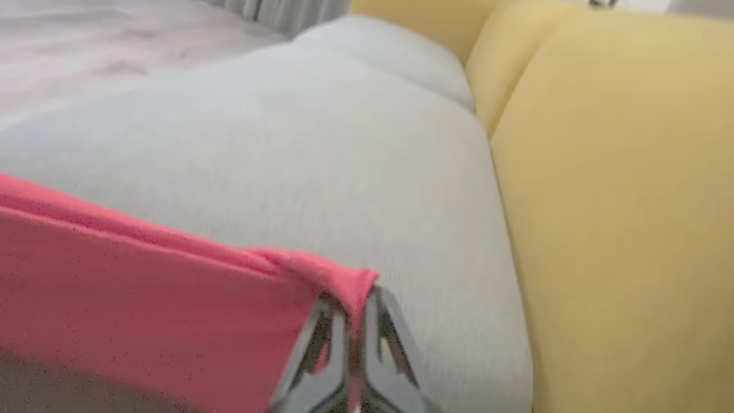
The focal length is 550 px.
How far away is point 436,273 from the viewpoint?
0.514 m

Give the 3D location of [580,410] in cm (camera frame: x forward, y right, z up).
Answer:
(46.9, 18.7, -17.9)

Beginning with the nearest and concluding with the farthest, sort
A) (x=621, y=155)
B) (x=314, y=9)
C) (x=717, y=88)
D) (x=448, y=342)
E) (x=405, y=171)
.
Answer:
(x=448, y=342), (x=717, y=88), (x=621, y=155), (x=405, y=171), (x=314, y=9)

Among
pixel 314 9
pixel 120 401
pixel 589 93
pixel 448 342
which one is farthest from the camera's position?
pixel 314 9

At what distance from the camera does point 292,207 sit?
51.1 cm

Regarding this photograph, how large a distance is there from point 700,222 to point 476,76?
4.970 ft

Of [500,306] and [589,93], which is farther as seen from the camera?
[589,93]

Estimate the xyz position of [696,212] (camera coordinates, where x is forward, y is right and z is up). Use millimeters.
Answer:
(443, 263, -5)

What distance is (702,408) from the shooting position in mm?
382

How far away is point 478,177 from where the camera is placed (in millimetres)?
873

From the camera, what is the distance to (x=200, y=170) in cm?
51.4

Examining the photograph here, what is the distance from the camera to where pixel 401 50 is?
1.775m

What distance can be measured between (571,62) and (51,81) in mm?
1345

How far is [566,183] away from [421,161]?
0.646 feet

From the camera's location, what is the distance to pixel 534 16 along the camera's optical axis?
150.1 cm

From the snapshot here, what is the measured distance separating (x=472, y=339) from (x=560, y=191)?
359 mm

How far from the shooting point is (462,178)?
0.811 meters

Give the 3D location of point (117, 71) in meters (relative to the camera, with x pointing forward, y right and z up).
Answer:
(1.782, -0.806, 0.434)

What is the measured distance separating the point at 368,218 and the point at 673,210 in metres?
0.270

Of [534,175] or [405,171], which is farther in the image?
[534,175]

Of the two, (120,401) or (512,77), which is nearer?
(120,401)

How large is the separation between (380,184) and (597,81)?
1.284ft

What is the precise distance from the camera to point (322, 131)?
0.716m
